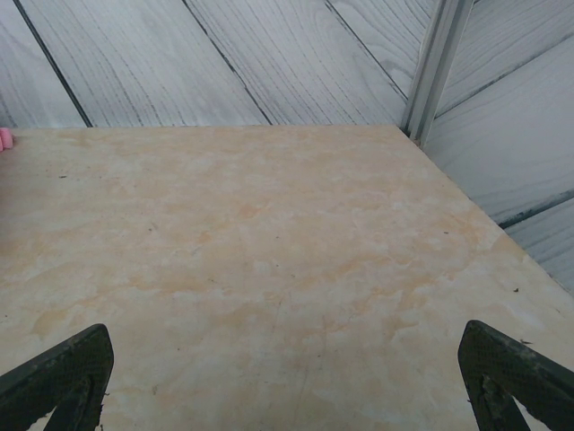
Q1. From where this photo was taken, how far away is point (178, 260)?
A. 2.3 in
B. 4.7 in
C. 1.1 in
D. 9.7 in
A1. D

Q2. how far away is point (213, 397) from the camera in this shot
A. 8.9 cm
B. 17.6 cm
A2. B

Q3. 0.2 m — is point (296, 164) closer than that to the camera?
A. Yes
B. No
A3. B

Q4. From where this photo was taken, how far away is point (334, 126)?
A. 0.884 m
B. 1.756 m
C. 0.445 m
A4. C

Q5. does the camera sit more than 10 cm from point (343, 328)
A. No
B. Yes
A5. B

